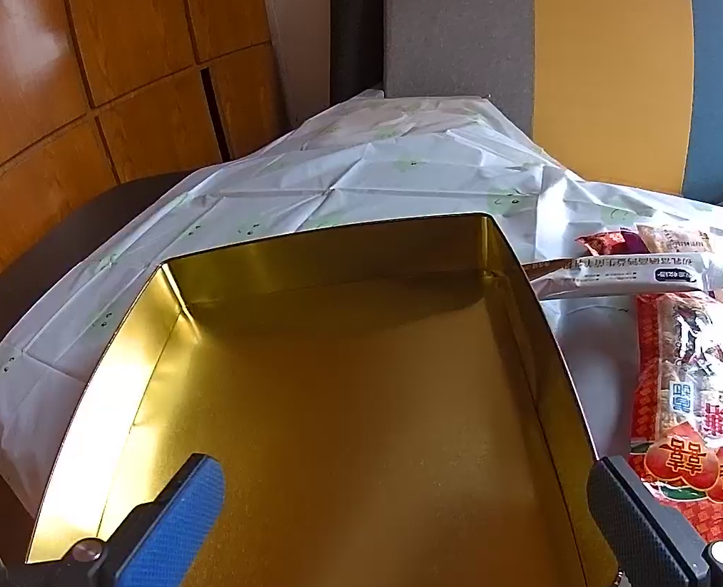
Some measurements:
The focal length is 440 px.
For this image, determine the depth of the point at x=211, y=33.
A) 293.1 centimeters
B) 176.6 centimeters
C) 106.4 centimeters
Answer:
C
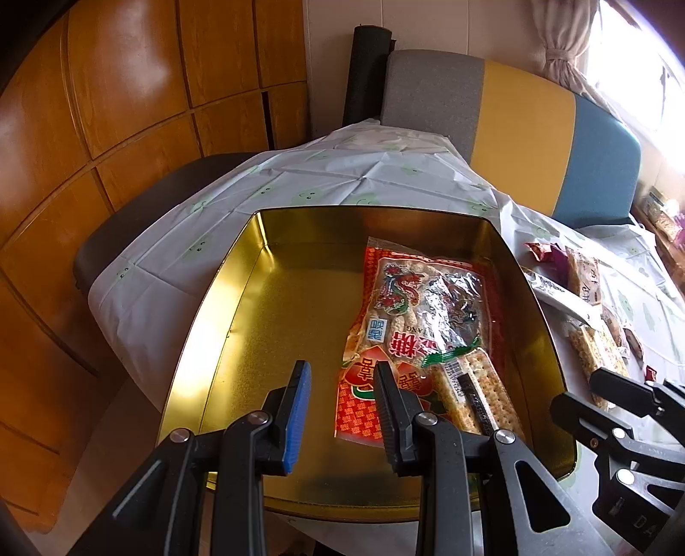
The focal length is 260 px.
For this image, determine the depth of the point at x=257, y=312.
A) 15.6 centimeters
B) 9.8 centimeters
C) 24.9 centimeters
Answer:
C
